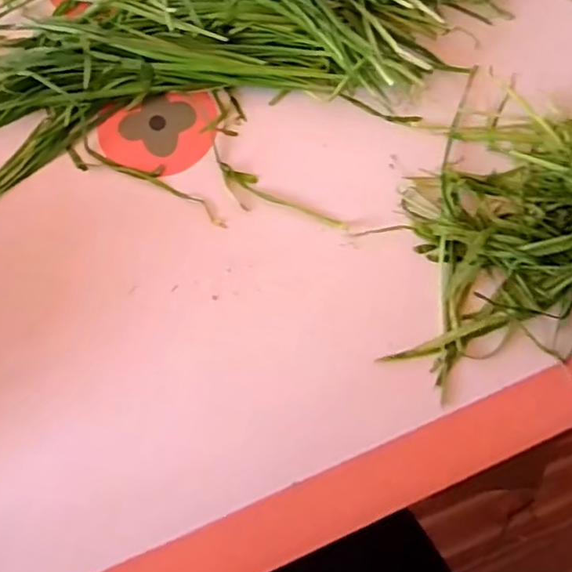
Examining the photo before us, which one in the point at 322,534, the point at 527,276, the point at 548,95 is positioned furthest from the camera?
the point at 548,95

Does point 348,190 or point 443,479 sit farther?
point 348,190

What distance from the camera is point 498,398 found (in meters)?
0.384

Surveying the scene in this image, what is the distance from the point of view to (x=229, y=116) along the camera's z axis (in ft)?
1.472

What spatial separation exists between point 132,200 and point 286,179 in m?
0.116

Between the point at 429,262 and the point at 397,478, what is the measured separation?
0.136m

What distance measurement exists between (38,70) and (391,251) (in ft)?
1.010

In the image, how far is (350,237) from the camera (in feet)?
1.366

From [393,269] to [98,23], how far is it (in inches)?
12.12

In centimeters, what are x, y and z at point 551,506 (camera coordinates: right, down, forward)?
(41.2, 32.9, 102.4)

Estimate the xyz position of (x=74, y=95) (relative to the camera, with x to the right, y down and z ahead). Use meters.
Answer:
(-0.168, -0.152, 0.434)

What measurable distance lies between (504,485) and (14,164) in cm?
91.6

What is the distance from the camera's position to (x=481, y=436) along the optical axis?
377 mm

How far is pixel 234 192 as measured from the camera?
0.425 metres

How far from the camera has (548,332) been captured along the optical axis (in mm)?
394

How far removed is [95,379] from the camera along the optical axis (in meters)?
0.382

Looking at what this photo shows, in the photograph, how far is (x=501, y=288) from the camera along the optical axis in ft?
1.327

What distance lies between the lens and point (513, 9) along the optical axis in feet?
1.596

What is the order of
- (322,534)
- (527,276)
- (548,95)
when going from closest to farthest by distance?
(322,534) → (527,276) → (548,95)

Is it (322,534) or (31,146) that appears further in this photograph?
(31,146)

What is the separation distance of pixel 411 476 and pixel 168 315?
17.7 centimetres

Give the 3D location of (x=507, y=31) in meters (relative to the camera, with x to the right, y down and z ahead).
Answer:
(0.191, -0.221, 0.481)

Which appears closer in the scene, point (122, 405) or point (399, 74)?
point (122, 405)
